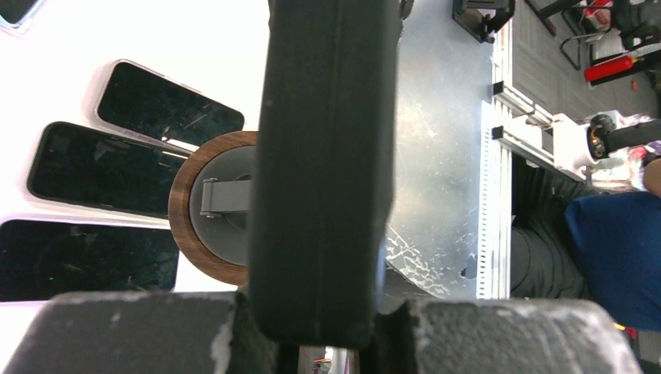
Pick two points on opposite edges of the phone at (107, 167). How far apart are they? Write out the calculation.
Actual size ≈ 7.3 cm
Opposite edges: (97, 207), (115, 136)
Size in pixels = sqrt((115 - 97)^2 + (207 - 136)^2) = 73 px
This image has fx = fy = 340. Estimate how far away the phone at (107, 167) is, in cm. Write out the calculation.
Depth = focal length * actual size / size in pixels = 340 * 7.3 / 73 = 34.0 cm
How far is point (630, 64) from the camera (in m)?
3.235
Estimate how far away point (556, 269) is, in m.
0.871
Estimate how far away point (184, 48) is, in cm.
39.6
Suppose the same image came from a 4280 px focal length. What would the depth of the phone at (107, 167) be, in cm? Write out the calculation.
Depth = focal length * actual size / size in pixels = 4280 * 7.3 / 73 = 428.0 cm
